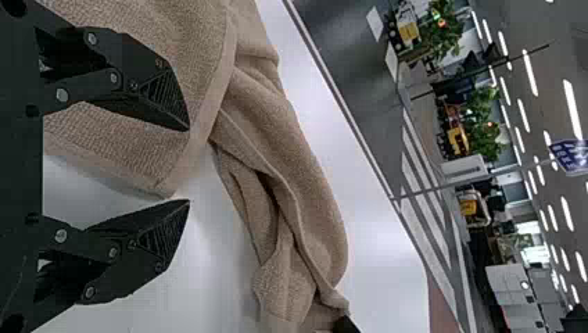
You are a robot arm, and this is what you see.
- Is the surface at column 205, row 54 set back farther from the camera than the towel near column 139, row 146?
- yes
- How far from the camera would you say the surface at column 359, row 77 is? (Unit: metres) Tell me briefly.
- 4.08 metres from the camera.
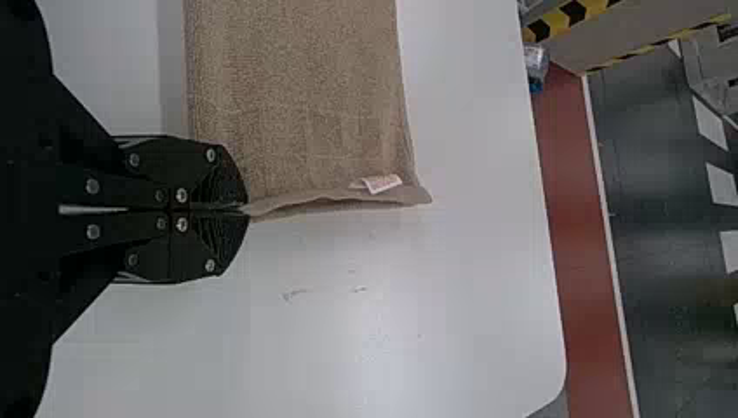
- Is the surface at column 657, row 375 set back farther from the camera than the small white tag near column 380, row 183?
- yes
- How far from the camera would you say the surface at column 509, row 128 is? (Unit: metres) Tell me briefly.
- 0.41 metres from the camera.
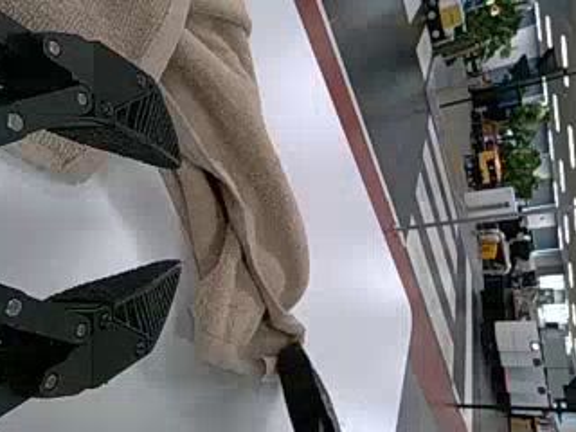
- Is the surface at column 427, row 323 set back farther from the camera than the creased towel near column 258, row 207?
- yes
- How far from the camera would you say the surface at column 519, row 258 is? (Unit: metres) Tell me briefly.
- 7.34 metres from the camera.
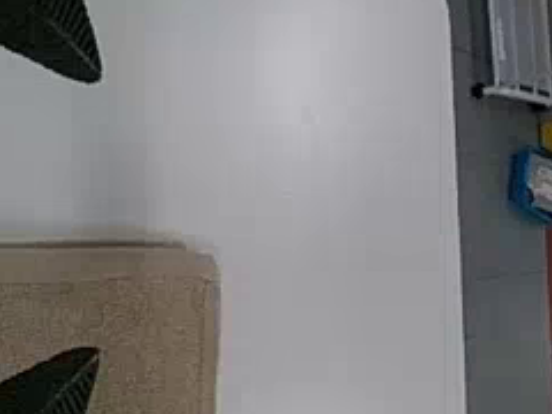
- Is the surface at column 267, row 392 set back farther from the camera than the towel near column 159, row 378?
- yes
- How far from the camera would you say the surface at column 249, row 408 is? (Unit: metres) Tell me briefly.
- 0.30 metres from the camera.
